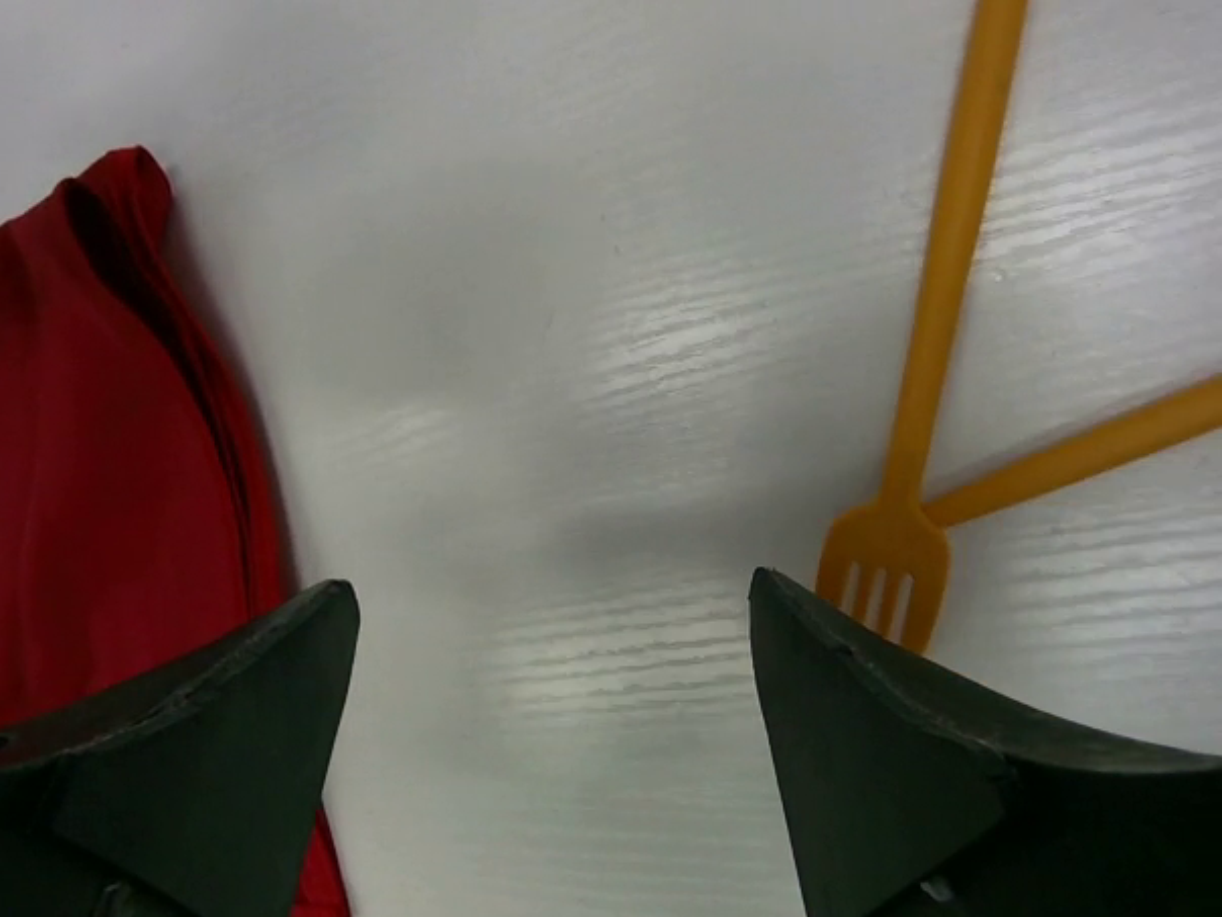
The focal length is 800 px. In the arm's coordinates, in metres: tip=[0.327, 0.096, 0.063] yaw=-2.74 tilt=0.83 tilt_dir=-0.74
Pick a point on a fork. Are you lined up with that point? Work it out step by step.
Fork: pixel (879, 577)
Spot straight below the gripper: (627, 552)
Error right in the image ≈ 0.055 m
Error up in the image ≈ -0.001 m
Image right, in the arm's axes = (cos(yaw), sin(yaw)) = (cos(-2.74), sin(-2.74)) = (-0.920, -0.391)
Image up, in the arm's axes = (-sin(yaw), cos(yaw)) = (0.391, -0.920)
Move = error right × image right + error up × image up = 0.055 × (-0.920, -0.391) + (-0.001) × (0.391, -0.920) = (-0.051, -0.021) m
Goal = tip + move = (0.327, 0.096) + (-0.051, -0.021) = (0.276, 0.075) m
Distance to move = √((-0.051)² + (-0.021)²) = 0.055 m
Lined up (within 0.02 m)? 0.055 ≥ 0.02, so no
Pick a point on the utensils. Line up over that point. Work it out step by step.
Utensils: pixel (933, 365)
Spot straight below the gripper: (627, 552)
Error right in the image ≈ 0.063 m
Error up in the image ≈ 0.042 m
Image right, in the arm's axes = (cos(yaw), sin(yaw)) = (cos(-2.74), sin(-2.74)) = (-0.920, -0.391)
Image up, in the arm's axes = (-sin(yaw), cos(yaw)) = (0.391, -0.920)
Move = error right × image right + error up × image up = 0.063 × (-0.920, -0.391) + 0.042 × (0.391, -0.920) = (-0.042, -0.063) m
Goal = tip + move = (0.327, 0.096) + (-0.042, -0.063) = (0.285, 0.033) m
Distance to move = √((-0.042)² + (-0.063)²) = 0.076 m
Lined up already (within 0.02 m)? 0.076 ≥ 0.02, so no
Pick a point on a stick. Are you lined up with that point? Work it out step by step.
Stick: pixel (1081, 456)
Spot straight below the gripper: (627, 552)
Error right in the image ≈ 0.089 m
Error up in the image ≈ 0.025 m
Image right, in the arm's axes = (cos(yaw), sin(yaw)) = (cos(-2.74), sin(-2.74)) = (-0.920, -0.391)
Image up, in the arm's axes = (-sin(yaw), cos(yaw)) = (0.391, -0.920)
Move = error right × image right + error up × image up = 0.089 × (-0.920, -0.391) + 0.025 × (0.391, -0.920) = (-0.072, -0.058) m
Goal = tip + move = (0.327, 0.096) + (-0.072, -0.058) = (0.255, 0.038) m
Distance to move = √((-0.072)² + (-0.058)²) = 0.092 m
Lined up (within 0.02 m)? 0.092 ≥ 0.02, so no
